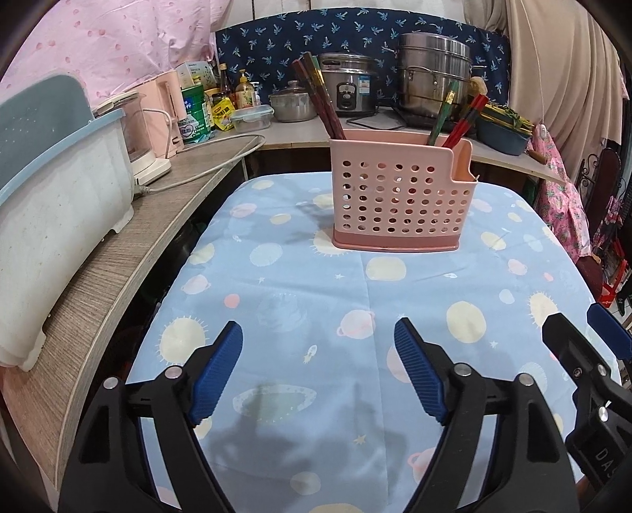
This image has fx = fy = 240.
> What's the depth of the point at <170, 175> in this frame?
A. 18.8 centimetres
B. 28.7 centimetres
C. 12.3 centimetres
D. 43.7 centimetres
D
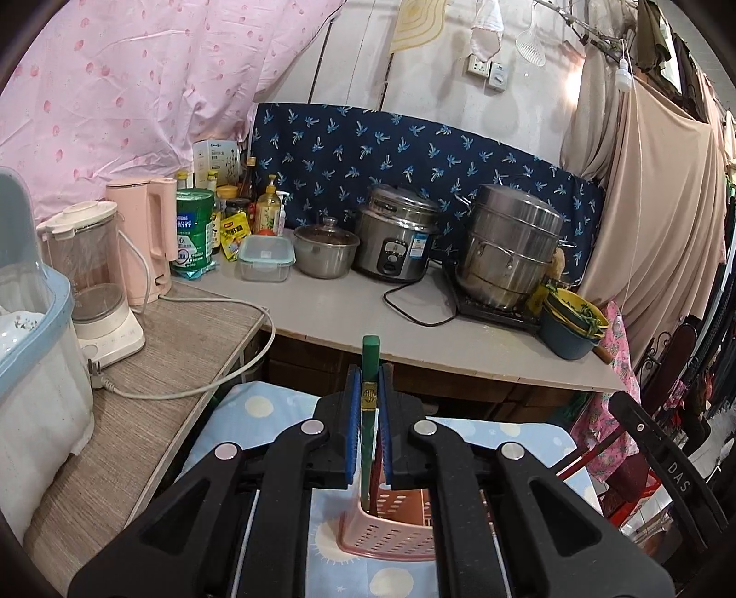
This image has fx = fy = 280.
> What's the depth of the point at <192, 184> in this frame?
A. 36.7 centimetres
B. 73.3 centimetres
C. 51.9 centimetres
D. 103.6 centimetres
B
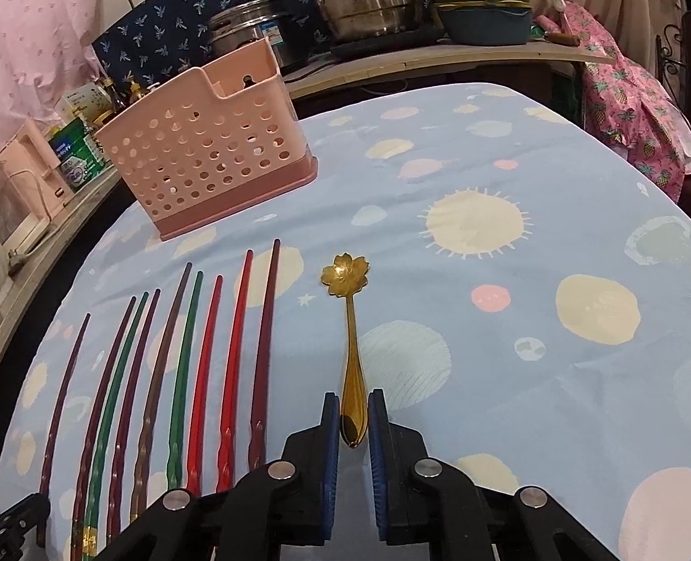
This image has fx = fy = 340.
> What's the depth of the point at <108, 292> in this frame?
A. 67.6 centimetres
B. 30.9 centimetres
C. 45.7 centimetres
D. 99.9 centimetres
B
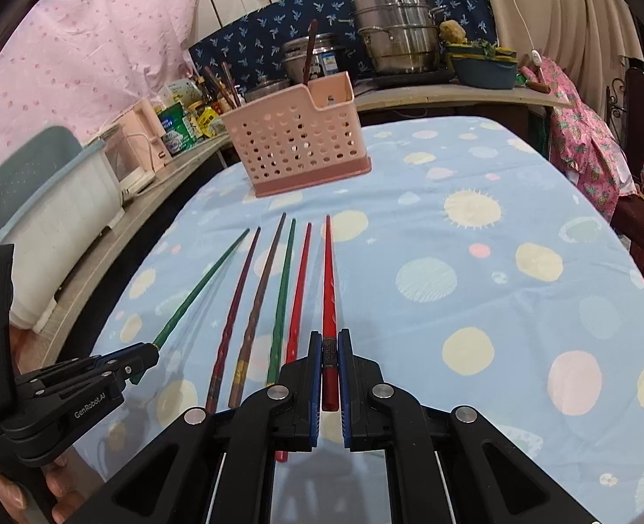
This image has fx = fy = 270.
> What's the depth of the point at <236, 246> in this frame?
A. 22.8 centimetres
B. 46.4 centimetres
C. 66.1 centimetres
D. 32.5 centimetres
D
